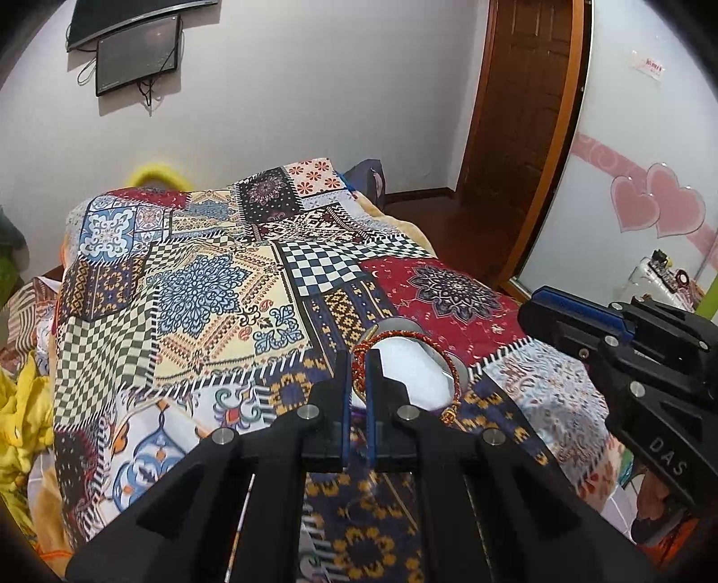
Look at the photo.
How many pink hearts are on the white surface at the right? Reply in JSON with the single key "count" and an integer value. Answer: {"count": 2}
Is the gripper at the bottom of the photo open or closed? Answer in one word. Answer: Closed
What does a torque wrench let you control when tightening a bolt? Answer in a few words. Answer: How much torque is applied
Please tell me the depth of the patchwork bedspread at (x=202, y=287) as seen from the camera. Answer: 11.5 in
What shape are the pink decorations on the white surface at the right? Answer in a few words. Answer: Heart-shaped
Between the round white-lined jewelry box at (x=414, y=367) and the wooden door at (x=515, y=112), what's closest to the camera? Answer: the round white-lined jewelry box
